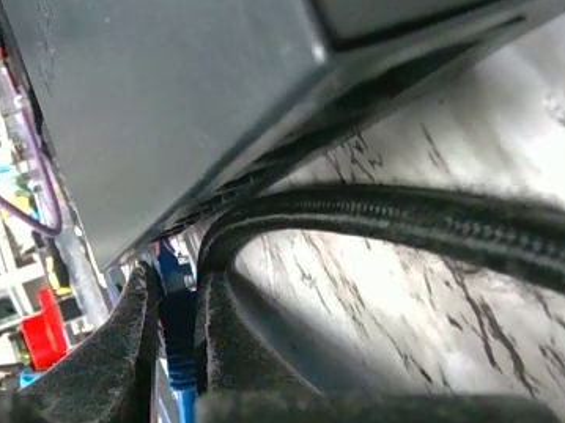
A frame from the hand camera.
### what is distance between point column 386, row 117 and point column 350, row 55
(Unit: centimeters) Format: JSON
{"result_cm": 3.6}

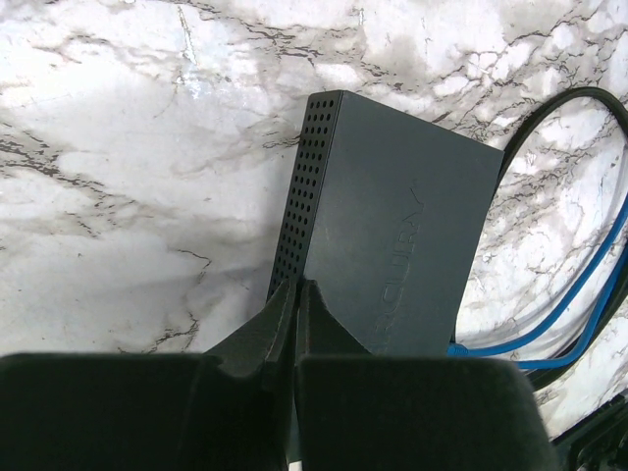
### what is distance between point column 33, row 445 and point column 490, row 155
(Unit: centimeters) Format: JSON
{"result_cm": 19.4}

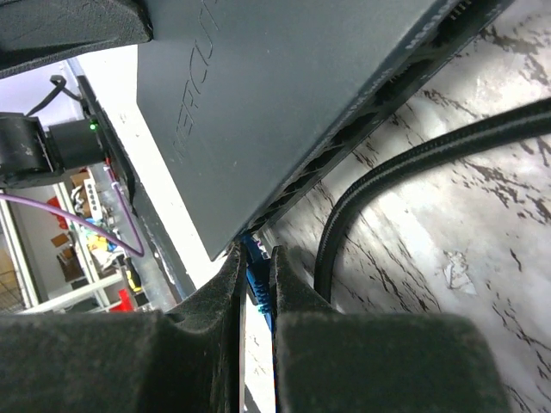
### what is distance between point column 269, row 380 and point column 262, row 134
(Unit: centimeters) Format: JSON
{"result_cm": 21.6}

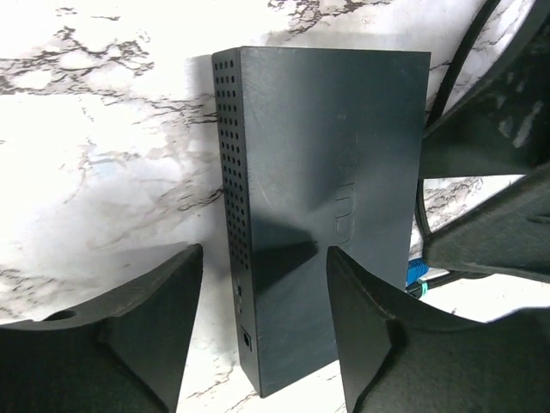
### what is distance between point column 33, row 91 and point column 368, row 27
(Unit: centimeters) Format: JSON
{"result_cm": 14.6}

